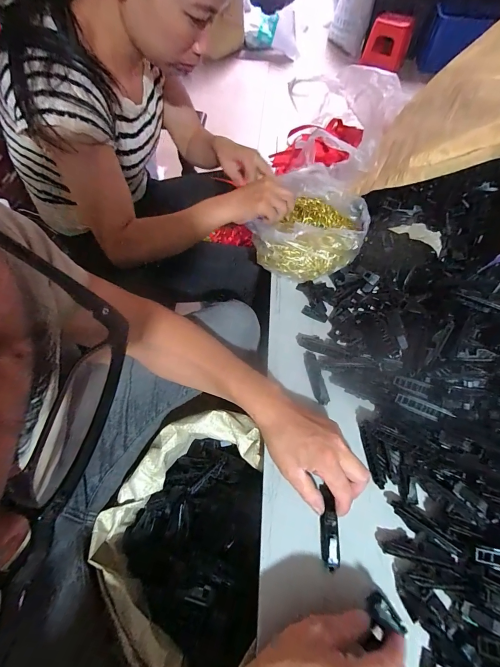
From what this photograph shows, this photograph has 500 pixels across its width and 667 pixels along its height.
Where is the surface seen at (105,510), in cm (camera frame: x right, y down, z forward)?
(-22.7, 27.7, 49.3)

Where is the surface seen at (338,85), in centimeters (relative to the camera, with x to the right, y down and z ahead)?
(18.7, -52.2, 66.4)

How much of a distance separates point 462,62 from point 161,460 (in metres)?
0.850

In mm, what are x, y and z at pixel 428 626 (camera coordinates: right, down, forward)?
(184, 303, 325)

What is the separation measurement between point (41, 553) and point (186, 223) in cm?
51.8

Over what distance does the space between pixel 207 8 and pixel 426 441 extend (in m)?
0.625

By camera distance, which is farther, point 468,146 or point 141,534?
point 141,534

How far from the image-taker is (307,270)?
543 mm

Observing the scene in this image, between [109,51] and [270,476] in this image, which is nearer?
[270,476]

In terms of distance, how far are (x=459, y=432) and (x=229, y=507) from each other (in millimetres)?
362

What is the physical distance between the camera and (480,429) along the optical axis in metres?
0.388

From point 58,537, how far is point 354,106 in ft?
2.883

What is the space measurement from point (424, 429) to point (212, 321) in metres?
0.342

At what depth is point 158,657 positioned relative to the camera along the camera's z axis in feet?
1.223

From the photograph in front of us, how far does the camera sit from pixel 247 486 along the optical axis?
530 mm

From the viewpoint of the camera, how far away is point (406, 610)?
33.0cm

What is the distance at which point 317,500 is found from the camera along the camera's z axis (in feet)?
1.200

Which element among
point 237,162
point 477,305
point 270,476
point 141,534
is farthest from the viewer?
point 237,162

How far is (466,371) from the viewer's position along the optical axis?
0.423 meters

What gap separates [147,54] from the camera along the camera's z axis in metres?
0.458

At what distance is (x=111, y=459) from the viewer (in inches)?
19.77

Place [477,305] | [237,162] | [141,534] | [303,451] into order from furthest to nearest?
1. [237,162]
2. [141,534]
3. [477,305]
4. [303,451]

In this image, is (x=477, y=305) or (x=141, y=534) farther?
(x=141, y=534)
